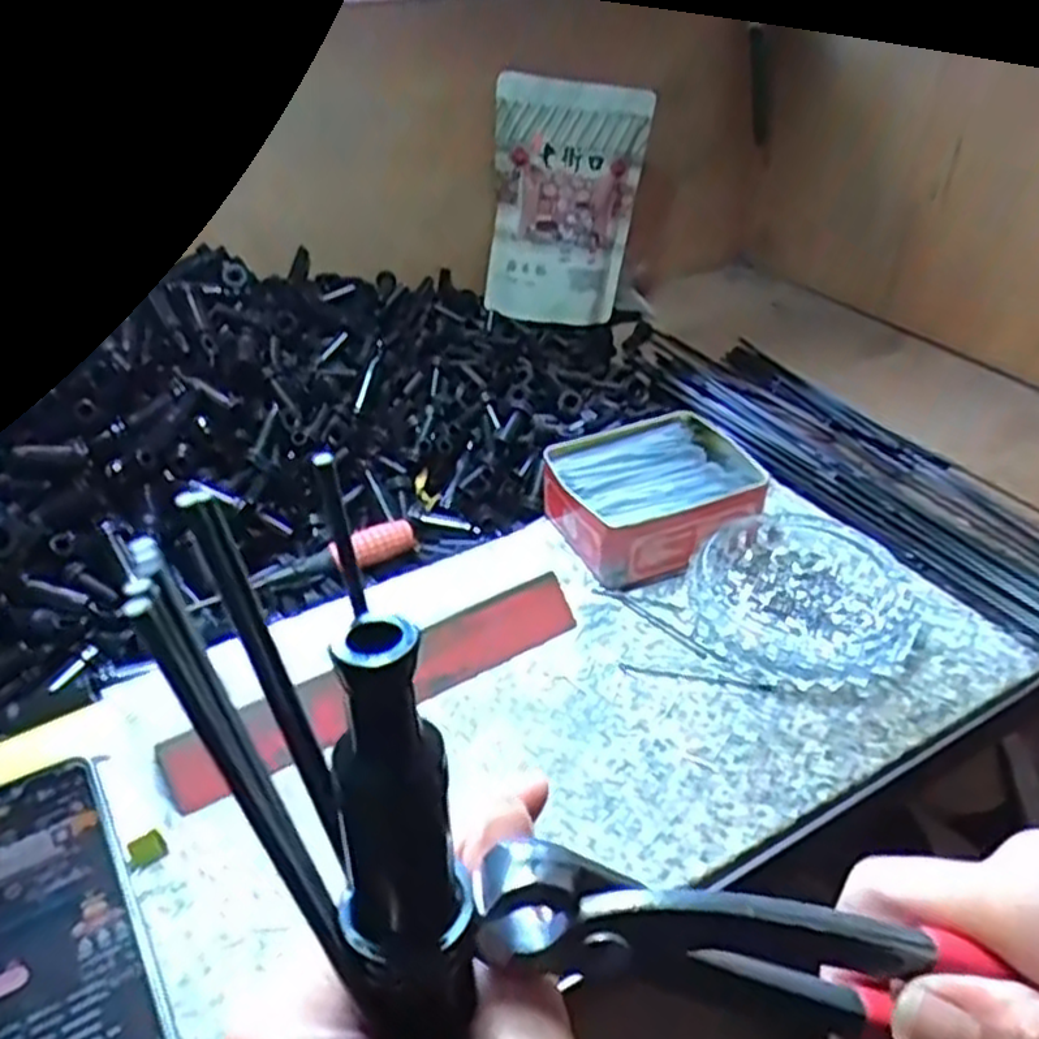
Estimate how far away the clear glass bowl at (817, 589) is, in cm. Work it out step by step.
Endpoints: (687, 601), (919, 601)
True size: about 13.3 cm
Size in the image = 919 - 687 = 232 px
Focal length: about 880 px
Distance from the camera = focal length * true size / size in the image = 880 * 13.3 / 232 = 50.4 cm
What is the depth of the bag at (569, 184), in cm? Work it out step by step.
Endpoints: (577, 80), (543, 323)
True size: about 22.8 cm
Size in the image = sqrt((577 - 543)^2 + (323 - 80)^2) = 245 px
Distance from the camera = focal length * true size / size in the image = 880 * 22.8 / 245 = 81.9 cm
